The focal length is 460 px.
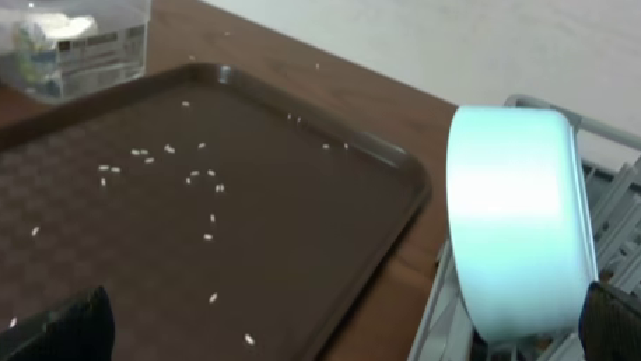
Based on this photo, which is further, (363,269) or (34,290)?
(363,269)

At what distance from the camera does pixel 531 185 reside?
0.567 feet

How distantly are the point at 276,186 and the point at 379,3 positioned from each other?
33.9cm

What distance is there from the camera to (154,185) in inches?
14.20

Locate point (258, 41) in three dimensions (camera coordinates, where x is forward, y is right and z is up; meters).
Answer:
(0.641, -0.087, 0.197)

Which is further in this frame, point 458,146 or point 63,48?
point 63,48

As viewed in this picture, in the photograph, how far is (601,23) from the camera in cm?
48.4

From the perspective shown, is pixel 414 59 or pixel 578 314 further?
pixel 414 59

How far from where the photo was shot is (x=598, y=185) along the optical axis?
1.366 feet

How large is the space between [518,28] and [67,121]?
0.492m

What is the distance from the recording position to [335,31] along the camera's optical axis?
0.643 metres

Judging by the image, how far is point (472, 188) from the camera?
0.584 feet

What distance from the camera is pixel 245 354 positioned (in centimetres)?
26.6

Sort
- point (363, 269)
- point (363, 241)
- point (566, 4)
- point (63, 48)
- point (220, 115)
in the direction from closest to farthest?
point (363, 269)
point (363, 241)
point (63, 48)
point (220, 115)
point (566, 4)

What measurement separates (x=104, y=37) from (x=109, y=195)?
6.40 inches

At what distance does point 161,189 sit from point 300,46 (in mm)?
368

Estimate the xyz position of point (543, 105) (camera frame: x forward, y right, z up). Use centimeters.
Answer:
(40.5, 20.7, 6.9)

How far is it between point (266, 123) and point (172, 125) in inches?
3.54

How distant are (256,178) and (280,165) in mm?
29

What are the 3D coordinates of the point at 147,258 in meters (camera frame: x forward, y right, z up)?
(0.306, -0.112, -0.050)

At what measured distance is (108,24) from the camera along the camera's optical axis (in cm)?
41.2

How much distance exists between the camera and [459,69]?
583mm

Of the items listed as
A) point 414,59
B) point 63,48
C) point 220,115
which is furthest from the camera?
point 414,59
